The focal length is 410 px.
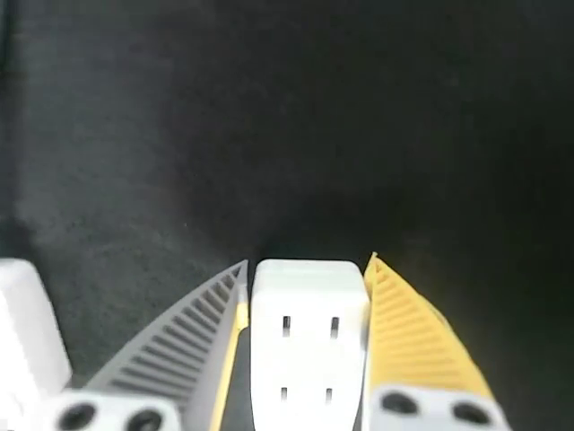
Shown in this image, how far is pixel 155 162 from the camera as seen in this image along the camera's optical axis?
0.112 metres

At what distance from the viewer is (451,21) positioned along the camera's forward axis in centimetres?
9.6

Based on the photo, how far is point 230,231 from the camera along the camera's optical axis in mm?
120

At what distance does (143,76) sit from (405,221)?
0.265 ft

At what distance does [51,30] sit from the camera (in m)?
0.101

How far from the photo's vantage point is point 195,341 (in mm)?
91

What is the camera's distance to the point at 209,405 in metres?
0.083

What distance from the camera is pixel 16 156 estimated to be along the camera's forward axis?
11.3 centimetres

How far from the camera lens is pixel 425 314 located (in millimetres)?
95

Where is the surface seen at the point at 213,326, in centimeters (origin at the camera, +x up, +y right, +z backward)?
(-2.7, -1.5, -9.6)

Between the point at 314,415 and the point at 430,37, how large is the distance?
0.101 m

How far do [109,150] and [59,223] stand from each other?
0.094 feet

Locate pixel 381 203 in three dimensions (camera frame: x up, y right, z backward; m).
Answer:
(0.002, 0.029, -0.115)

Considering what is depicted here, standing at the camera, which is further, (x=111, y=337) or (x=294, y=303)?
(x=111, y=337)

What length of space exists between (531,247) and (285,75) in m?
0.085

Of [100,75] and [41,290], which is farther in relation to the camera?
[41,290]
